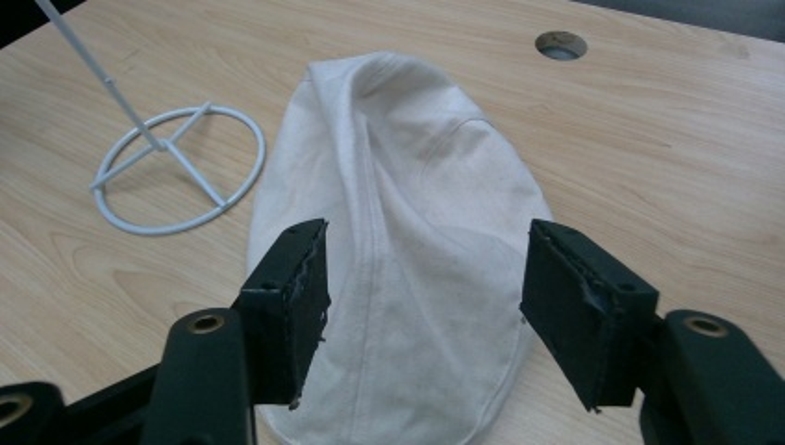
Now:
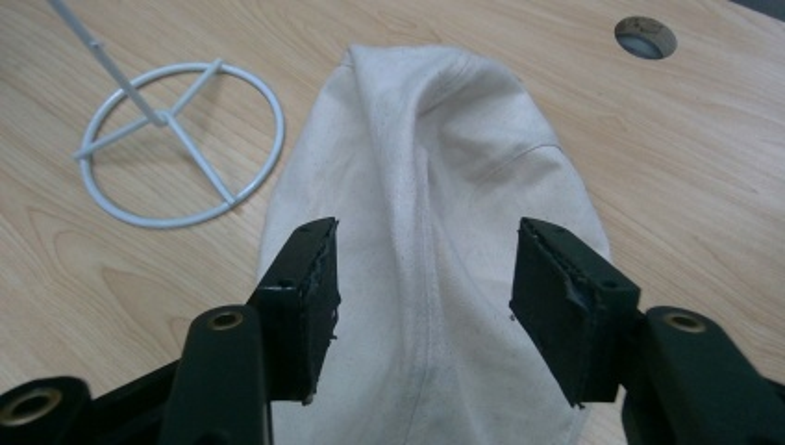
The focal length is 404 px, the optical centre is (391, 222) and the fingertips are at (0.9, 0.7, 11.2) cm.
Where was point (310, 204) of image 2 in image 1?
[286, 192]
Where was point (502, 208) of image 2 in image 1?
[449, 177]
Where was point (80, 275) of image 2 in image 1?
[95, 279]
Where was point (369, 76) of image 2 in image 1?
[322, 79]
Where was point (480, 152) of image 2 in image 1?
[422, 131]
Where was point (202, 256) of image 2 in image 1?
[200, 252]
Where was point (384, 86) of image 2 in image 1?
[332, 80]
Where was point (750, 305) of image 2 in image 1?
[678, 232]
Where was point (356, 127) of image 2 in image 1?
[319, 125]
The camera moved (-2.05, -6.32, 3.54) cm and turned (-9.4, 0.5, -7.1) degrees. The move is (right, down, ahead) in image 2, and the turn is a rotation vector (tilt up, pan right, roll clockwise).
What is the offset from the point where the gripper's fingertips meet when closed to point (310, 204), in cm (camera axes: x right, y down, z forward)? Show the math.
Match in image 1: (286, 192)
Lens distortion: small
Corrected for the turn = (286, 192) rotated by (9.4, -0.5, 7.1) degrees = (288, 110)
Parallax in y = 110 - 204 = -94 px
Pixels from centre = 110 - 222 = -112 px
Depth = (focal length * move down - pixels from centre * move ahead) / parallax = (404 * (-6.32) - (-112) * 3.54) / (-94) = (-2553.28 - (-396.48)) / (-94) = -2156.8 / (-94) = 22.9 cm
Right of the camera = (x - centre x) * depth / focal length = (310 - 391) * 22.9 / 404 = -4.6 cm
Down from the camera = (y - centre y) * depth / focal length = (204 - 222) * 22.9 / 404 = -1.0 cm
From the fingertips = (right, down, depth) - fingertips = (-4.6, -1.0, 22.9) - (0.9, 0.7, 11.2) = (-5.5, -1.7, 11.7) cm
Would closing now pinch that exact spot? no
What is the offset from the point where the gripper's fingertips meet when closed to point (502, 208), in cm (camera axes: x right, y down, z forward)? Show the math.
Match in image 1: (449, 177)
Lens distortion: small
Corrected for the turn = (449, 177) rotated by (9.4, -0.5, 7.1) degrees = (457, 116)
Parallax in y = 116 - 208 = -92 px
Pixels from centre = 116 - 222 = -106 px
Depth = (focal length * move down - pixels from centre * move ahead) / parallax = (404 * (-6.32) - (-106) * 3.54) / (-92) = (-2553.28 - (-375.24)) / (-92) = -2178.04 / (-92) = 23.7 cm
Right of the camera = (x - centre x) * depth / focal length = (502 - 391) * 23.7 / 404 = 6.5 cm
Down from the camera = (y - centre y) * depth / focal length = (208 - 222) * 23.7 / 404 = -0.8 cm
From the fingertips = (right, down, depth) - fingertips = (6.5, -0.8, 23.7) - (0.9, 0.7, 11.2) = (5.6, -1.5, 12.5) cm
Would closing now pinch that exact spot? no
